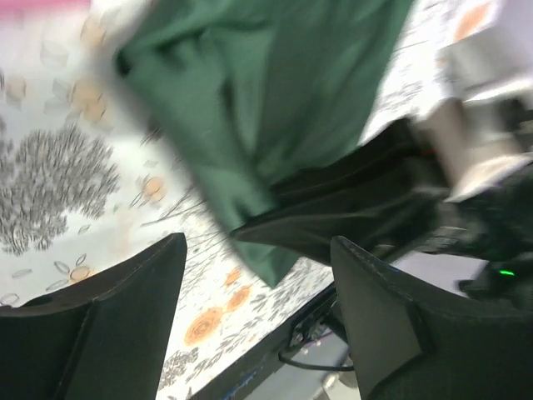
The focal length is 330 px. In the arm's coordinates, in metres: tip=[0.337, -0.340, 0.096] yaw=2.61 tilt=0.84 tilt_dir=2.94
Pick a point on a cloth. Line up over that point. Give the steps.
Cloth: pixel (260, 87)
Going straight down, the gripper lands at: (170, 184)
Gap right in the image: about 0.067 m
Gap up in the image: about 0.042 m
Image right, in the arm's axes = (cos(yaw), sin(yaw)) = (cos(2.61), sin(2.61)) = (-0.862, 0.507)
Image up, in the arm's axes = (-sin(yaw), cos(yaw)) = (-0.507, -0.862)
Move = gap right * image right + gap up * image up = 0.067 * (-0.862, 0.507) + 0.042 * (-0.507, -0.862) = (-0.079, -0.002) m
Target = tip + move = (0.337, -0.340) + (-0.079, -0.002) = (0.258, -0.342) m
Distance to move = sqrt((-0.079)^2 + (-0.002)^2) = 0.079 m
Lined up to begin with (within 0.02 m)? 0.079 >= 0.02, so no
